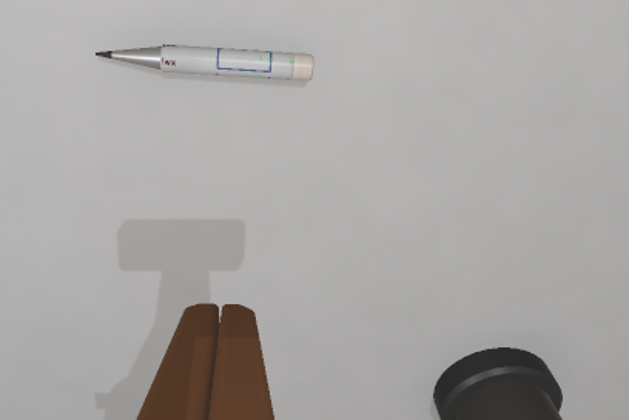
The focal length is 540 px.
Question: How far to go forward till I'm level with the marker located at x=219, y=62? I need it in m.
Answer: 0.186 m.

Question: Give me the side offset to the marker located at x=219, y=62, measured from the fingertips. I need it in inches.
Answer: Left 0.7 in.

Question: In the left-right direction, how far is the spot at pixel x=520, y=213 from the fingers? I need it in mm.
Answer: Right 169 mm.

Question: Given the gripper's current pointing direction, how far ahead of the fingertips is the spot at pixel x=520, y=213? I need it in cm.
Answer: 20.0 cm.

